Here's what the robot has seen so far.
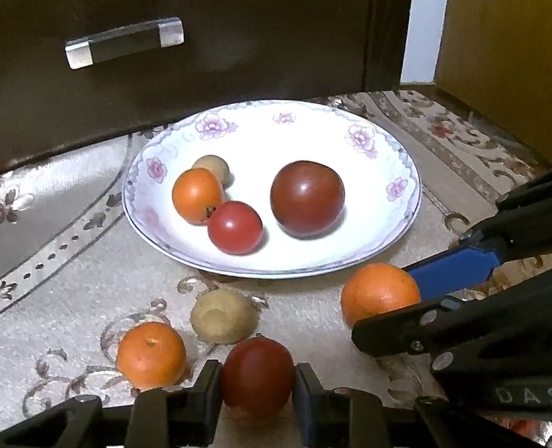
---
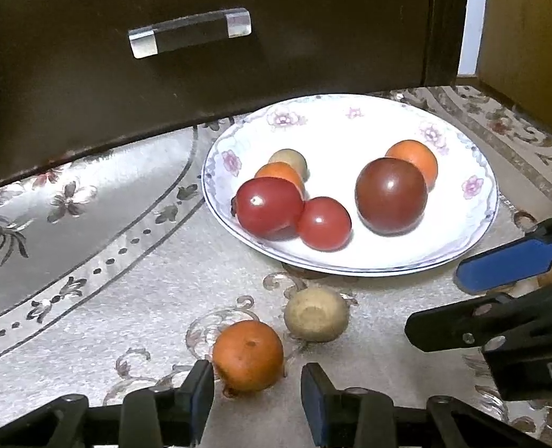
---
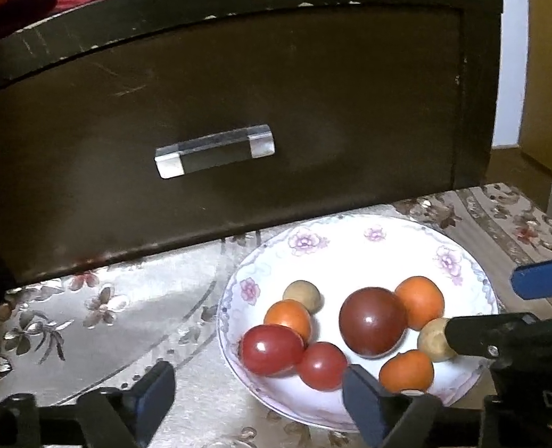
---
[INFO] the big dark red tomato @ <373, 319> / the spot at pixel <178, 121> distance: 0.198 meters
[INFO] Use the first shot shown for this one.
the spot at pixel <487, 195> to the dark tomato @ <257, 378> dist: 0.232 meters
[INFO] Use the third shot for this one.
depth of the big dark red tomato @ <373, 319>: 0.211 meters
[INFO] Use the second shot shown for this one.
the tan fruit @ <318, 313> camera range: 0.170 meters
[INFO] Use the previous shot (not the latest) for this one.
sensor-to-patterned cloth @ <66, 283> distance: 0.213 meters
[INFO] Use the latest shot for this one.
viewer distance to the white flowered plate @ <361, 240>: 0.304 meters
